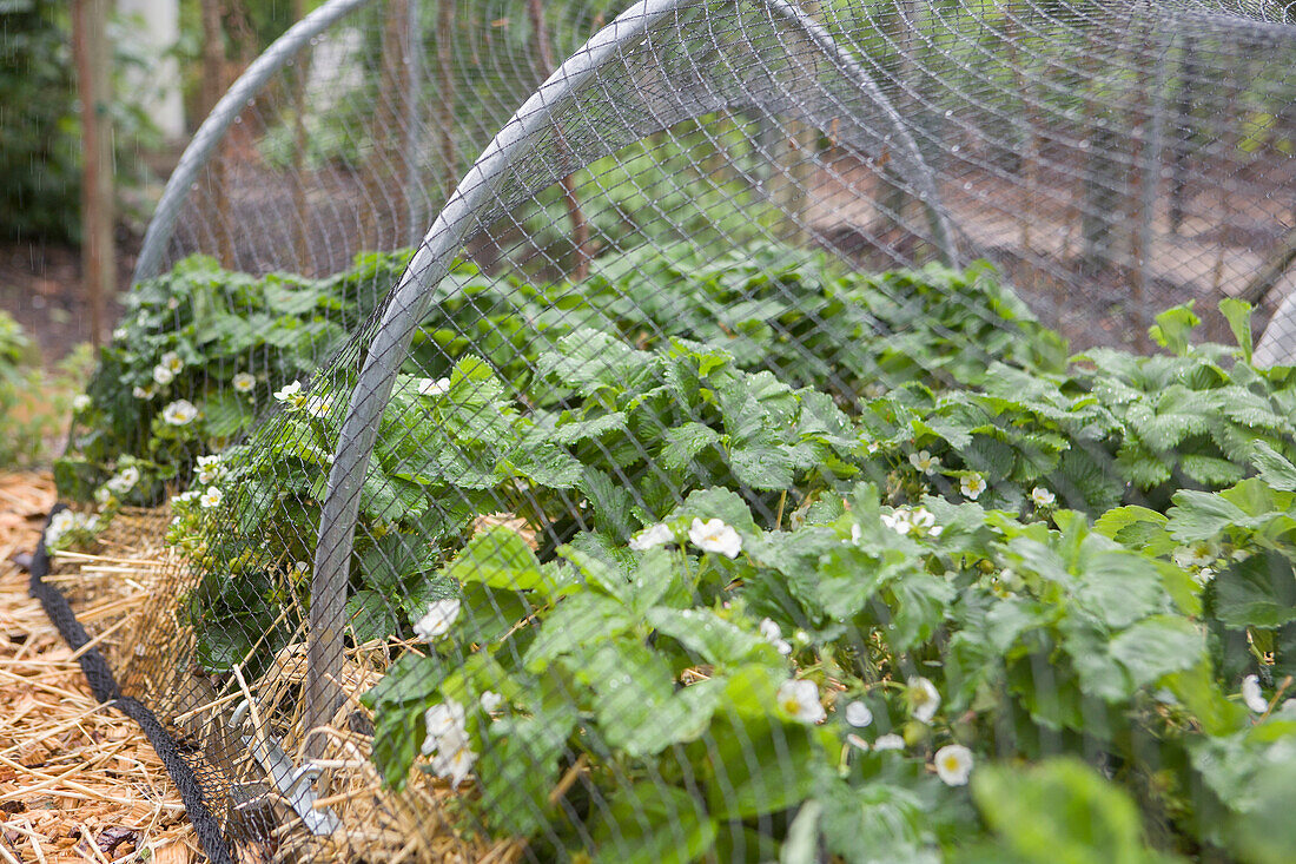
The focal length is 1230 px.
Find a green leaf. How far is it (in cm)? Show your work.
Pixel: (1059, 813)
Edge pixels: (972, 787), (1155, 855)
Span in pixels = √((1155 − 972)² + (855 − 787)²) = 195 px
Actual span ≈ 8.0 cm
Depth = focal length × actual span ÷ span in pixels = 1230 × 8.0 ÷ 195 = 50.5 cm
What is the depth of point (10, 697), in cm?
102.5
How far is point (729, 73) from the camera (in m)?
0.960
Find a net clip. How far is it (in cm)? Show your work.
Pixel: (288, 776)
Edge pixels: (235, 707), (332, 832)
Span in pixels = √((332 − 235)² + (832 − 707)²) = 158 px
Actual span ≈ 10.3 cm
Depth = focal length × actual span ÷ span in pixels = 1230 × 10.3 ÷ 158 = 80.2 cm
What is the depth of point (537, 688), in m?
0.685
